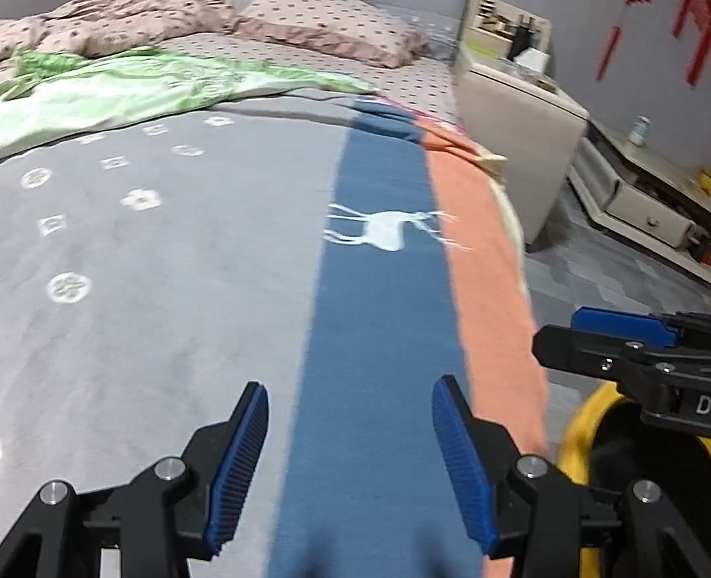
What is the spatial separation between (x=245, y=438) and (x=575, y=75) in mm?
2639

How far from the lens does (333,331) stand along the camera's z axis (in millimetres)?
327

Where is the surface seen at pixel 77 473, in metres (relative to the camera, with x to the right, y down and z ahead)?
(-0.168, 0.112, 0.186)

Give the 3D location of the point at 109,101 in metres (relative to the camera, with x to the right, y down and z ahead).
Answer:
(-0.459, -0.352, 0.605)

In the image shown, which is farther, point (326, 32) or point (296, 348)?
point (326, 32)

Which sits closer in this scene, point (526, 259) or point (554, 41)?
point (526, 259)

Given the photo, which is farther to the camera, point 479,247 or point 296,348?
point 479,247

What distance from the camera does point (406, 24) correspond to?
63.68 inches

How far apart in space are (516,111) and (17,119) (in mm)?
1327

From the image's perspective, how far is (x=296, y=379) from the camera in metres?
0.29

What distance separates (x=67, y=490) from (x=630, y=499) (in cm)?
12.0

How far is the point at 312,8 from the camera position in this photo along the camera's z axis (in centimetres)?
145.7

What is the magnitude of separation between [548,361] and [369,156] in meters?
0.50

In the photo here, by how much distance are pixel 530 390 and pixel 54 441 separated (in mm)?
376

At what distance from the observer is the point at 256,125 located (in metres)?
0.64

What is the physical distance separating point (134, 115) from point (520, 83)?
3.718 ft

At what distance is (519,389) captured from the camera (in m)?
0.33

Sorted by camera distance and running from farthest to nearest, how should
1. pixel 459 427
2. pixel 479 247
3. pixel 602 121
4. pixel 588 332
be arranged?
pixel 602 121, pixel 479 247, pixel 588 332, pixel 459 427

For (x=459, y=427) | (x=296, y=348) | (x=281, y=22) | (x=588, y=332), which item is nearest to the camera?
(x=459, y=427)

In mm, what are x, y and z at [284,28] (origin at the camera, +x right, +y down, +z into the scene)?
(-289, -1080, 1429)

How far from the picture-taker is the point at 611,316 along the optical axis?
0.618 feet

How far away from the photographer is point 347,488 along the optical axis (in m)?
0.23

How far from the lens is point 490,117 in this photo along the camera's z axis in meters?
1.20
